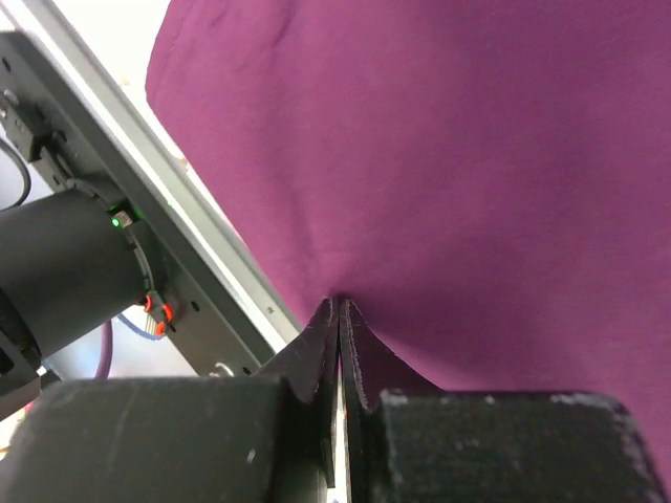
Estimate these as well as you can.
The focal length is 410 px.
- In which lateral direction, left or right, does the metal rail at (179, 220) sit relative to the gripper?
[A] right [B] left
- [B]
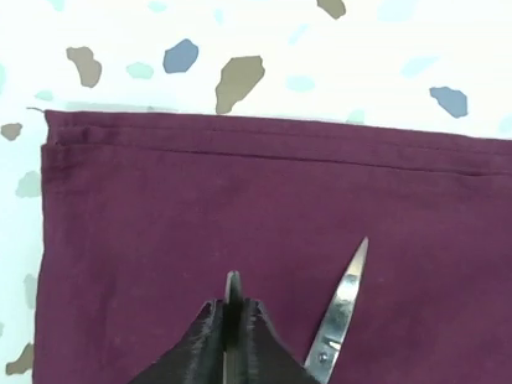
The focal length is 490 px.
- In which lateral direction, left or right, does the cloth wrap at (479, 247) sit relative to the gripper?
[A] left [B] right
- [B]
